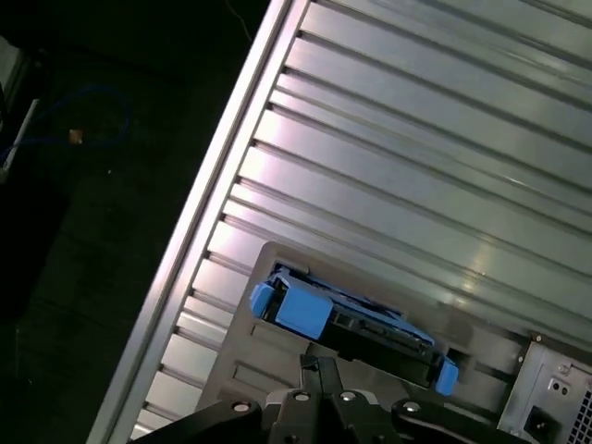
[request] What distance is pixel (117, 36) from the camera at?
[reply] Pixel (117, 36) lies at roughly 117.1cm from the camera.
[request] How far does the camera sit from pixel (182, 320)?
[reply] The depth of pixel (182, 320) is 35.5cm.
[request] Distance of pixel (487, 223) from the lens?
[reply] The distance from the camera to pixel (487, 223) is 35.6cm.
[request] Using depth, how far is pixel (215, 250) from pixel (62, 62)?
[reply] Going straight from pixel (215, 250) to pixel (62, 62) covers 118.7cm.
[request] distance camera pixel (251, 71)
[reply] The distance from the camera to pixel (251, 71) is 36.0cm.
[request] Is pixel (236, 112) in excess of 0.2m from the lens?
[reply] yep
